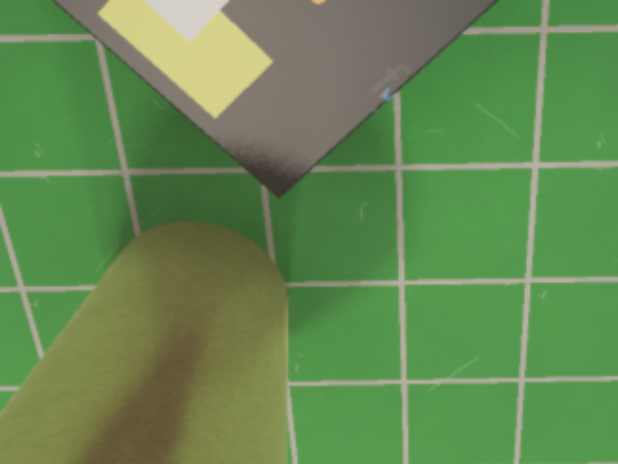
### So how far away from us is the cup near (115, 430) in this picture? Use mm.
176

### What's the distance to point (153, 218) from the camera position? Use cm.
26.7

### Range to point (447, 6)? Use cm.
19.8

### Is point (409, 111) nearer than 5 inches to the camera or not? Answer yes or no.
no

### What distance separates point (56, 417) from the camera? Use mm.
181

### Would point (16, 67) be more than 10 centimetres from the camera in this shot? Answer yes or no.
yes

